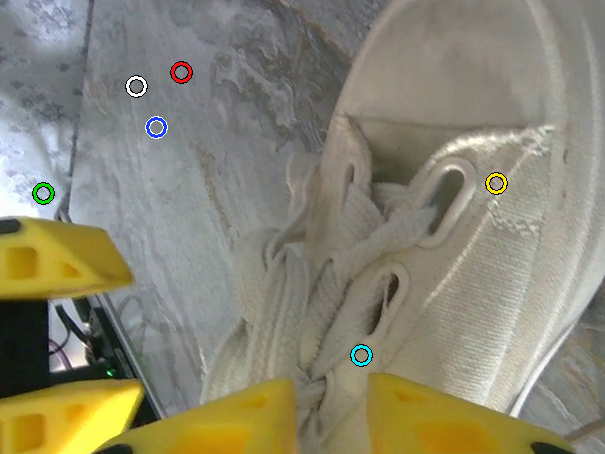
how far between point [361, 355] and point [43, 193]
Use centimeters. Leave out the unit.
63.8

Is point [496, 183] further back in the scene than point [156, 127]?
no

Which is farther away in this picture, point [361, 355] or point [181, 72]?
point [181, 72]

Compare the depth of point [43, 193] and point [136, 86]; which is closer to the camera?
point [136, 86]

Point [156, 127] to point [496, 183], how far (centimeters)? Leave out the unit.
33.2

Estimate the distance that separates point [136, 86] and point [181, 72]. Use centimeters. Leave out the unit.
9.2

